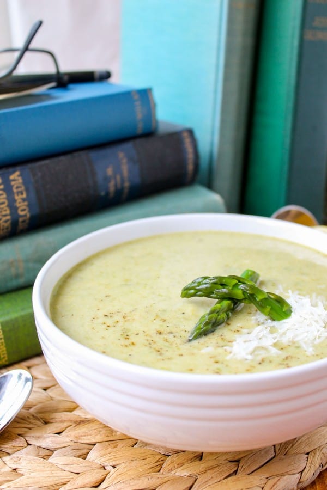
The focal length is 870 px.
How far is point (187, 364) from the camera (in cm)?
39.7
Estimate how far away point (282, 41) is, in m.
0.619
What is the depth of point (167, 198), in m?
0.611
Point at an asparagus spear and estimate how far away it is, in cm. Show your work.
Pixel: (233, 299)
Opposite edges: (183, 297), (283, 298)
Apparent size = √((283 - 183)² + (298 - 297)²) = 100 px
Actual size ≈ 5.0 cm
Depth = focal length · actual size / apparent size = 870 · 5.0 / 100 = 43.5 cm
